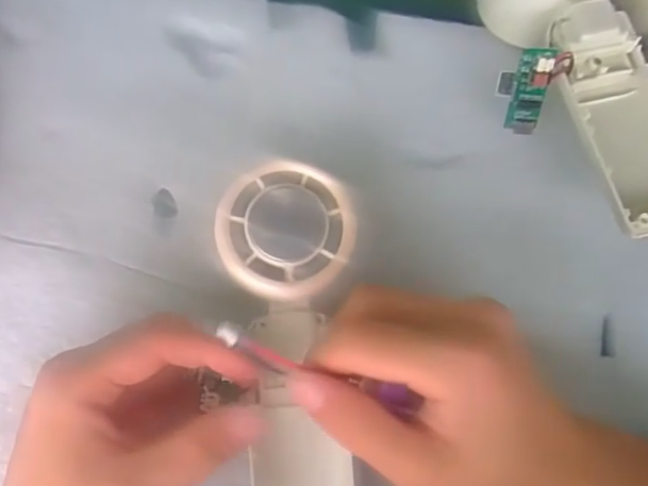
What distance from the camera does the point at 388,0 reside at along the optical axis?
334mm

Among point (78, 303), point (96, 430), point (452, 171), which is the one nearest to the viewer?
point (96, 430)

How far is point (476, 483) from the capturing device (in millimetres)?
206

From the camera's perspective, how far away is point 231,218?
0.789ft

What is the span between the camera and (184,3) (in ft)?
1.06

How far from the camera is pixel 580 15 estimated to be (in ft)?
0.96

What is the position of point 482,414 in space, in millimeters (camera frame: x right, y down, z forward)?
(54, 59, 205)

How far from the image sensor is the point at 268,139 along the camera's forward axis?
308 millimetres

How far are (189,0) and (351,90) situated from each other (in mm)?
94

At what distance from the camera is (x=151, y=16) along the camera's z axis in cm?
31.9

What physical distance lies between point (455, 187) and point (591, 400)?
11.9 centimetres

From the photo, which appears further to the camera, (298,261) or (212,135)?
(212,135)

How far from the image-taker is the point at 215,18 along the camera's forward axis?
1.055 feet

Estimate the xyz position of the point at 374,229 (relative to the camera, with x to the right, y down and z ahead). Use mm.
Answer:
(24, -5, 304)

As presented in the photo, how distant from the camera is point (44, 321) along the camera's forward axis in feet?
0.91

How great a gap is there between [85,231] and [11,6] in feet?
0.39

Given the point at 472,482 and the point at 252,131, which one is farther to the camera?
the point at 252,131

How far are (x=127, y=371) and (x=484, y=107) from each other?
21.4 cm

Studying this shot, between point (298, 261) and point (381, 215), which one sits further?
point (381, 215)

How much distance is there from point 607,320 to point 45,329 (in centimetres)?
26.6

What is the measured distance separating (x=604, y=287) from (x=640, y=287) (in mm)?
15

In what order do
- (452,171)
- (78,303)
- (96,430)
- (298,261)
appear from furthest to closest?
(452,171), (78,303), (298,261), (96,430)

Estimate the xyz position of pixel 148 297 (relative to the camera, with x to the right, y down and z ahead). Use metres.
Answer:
(-0.083, 0.026, 0.283)
